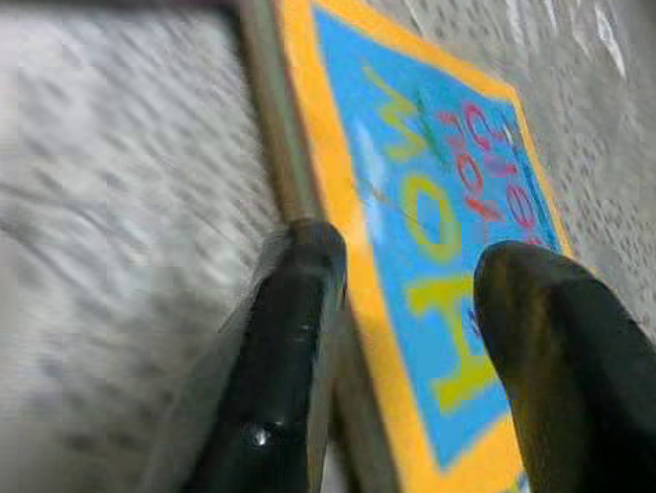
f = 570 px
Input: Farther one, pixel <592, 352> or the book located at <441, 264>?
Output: the book located at <441, 264>
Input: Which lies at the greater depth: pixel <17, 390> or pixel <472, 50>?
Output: pixel <472, 50>
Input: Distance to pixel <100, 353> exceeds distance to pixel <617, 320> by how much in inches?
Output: 1.8 inches
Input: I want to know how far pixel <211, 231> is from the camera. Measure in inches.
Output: 5.5 inches
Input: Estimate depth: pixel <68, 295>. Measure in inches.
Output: 4.4 inches
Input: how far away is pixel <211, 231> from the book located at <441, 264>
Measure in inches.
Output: 2.9 inches
